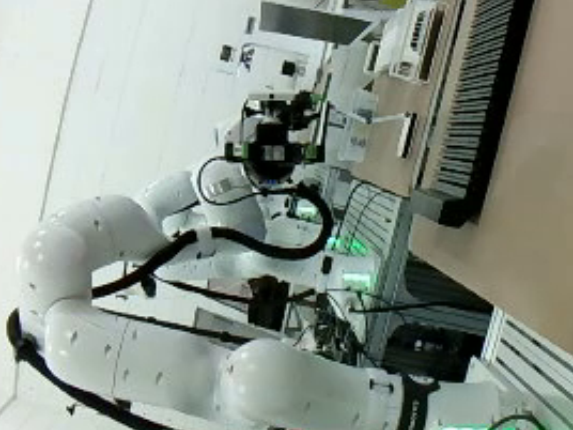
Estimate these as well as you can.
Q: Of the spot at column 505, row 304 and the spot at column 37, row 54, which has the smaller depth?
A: spot at column 505, row 304
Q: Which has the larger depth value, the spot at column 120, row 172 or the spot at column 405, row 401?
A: spot at column 120, row 172
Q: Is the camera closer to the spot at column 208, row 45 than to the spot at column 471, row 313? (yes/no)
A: no
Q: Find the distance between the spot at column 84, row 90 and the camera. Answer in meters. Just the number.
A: 5.3
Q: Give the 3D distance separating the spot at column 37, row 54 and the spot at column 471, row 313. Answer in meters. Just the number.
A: 4.1
